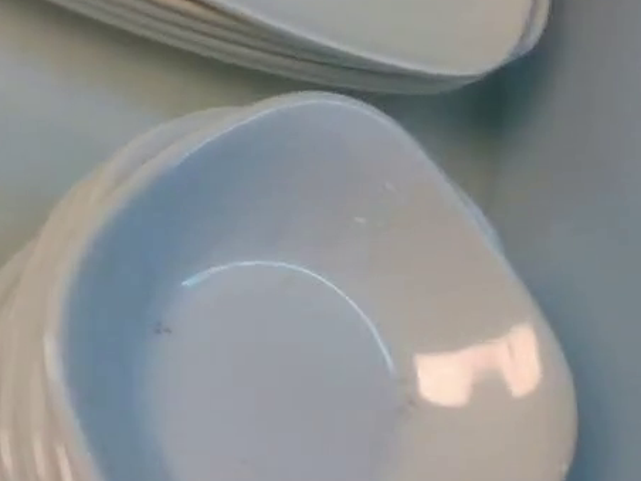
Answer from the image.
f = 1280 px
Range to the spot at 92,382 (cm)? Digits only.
26.5
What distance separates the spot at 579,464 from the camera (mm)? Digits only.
365
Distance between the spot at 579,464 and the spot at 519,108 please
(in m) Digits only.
0.141
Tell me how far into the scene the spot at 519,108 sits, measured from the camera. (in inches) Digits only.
17.8
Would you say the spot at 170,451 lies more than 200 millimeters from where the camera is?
Yep.
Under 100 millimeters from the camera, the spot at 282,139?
Nope.
